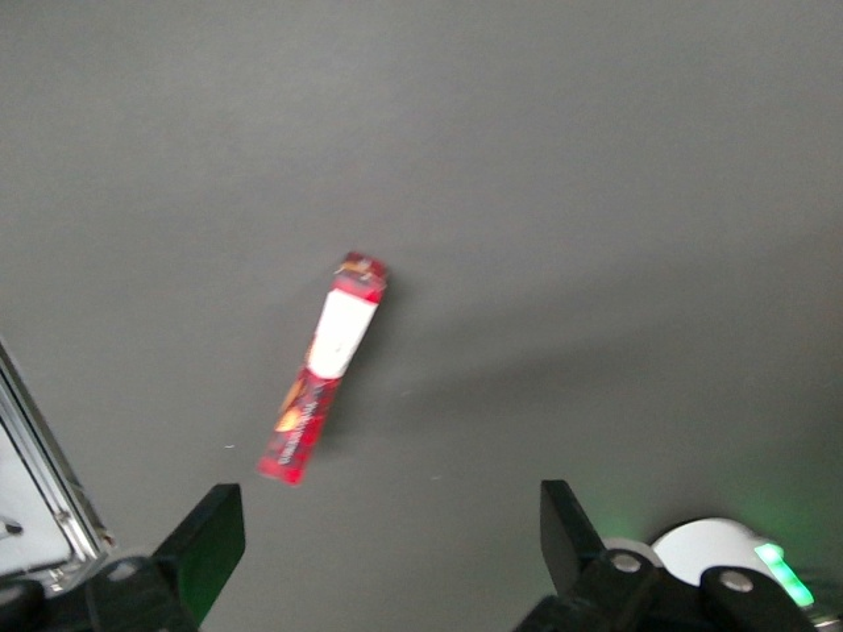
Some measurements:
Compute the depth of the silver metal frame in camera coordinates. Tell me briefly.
0.591 metres from the camera.
